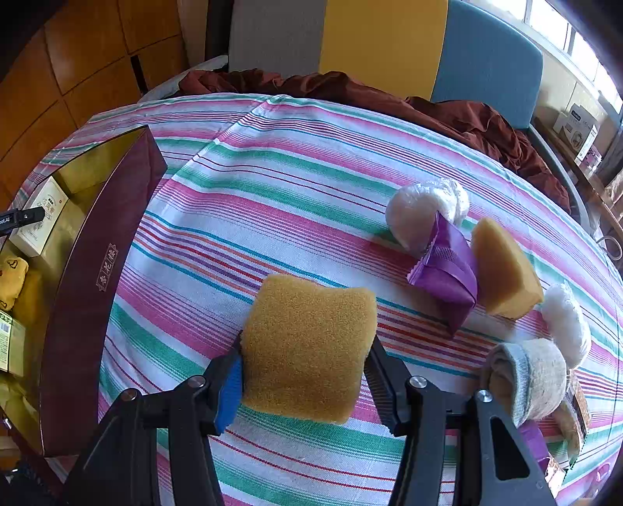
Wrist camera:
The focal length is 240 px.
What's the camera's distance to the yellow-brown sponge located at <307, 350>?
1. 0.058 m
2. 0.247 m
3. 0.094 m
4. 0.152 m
3. 0.094 m

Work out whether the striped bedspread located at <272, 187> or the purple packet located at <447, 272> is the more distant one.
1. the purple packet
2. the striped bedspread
2. the striped bedspread

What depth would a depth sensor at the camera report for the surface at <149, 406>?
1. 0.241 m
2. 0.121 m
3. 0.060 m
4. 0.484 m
3. 0.060 m

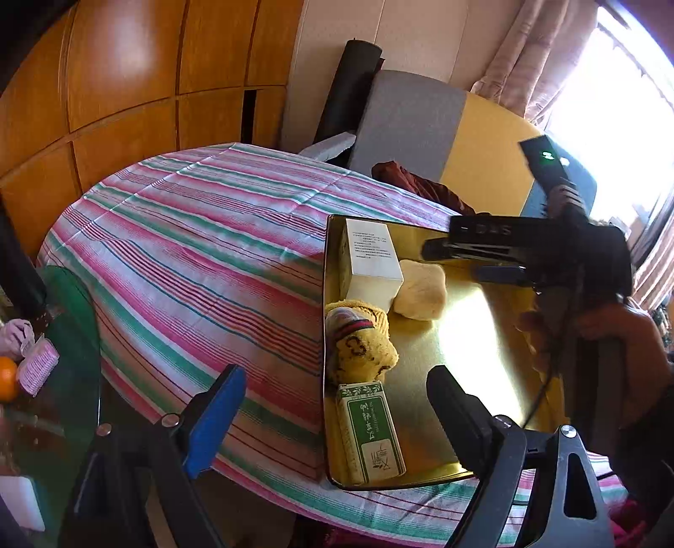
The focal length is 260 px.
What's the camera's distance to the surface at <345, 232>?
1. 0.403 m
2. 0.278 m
2. 0.278 m

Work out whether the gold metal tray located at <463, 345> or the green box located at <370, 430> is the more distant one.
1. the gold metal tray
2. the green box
1. the gold metal tray

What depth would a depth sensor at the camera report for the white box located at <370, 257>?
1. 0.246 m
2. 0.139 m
1. 0.246 m

